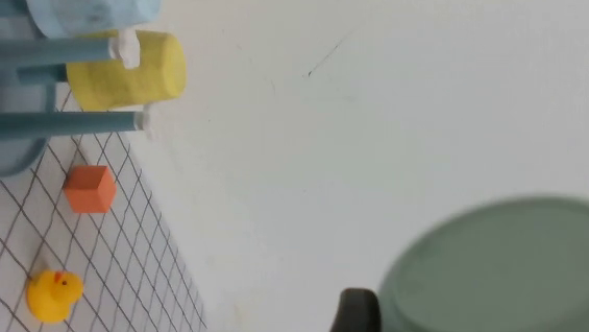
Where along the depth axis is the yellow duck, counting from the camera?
56cm
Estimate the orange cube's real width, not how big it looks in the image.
5cm
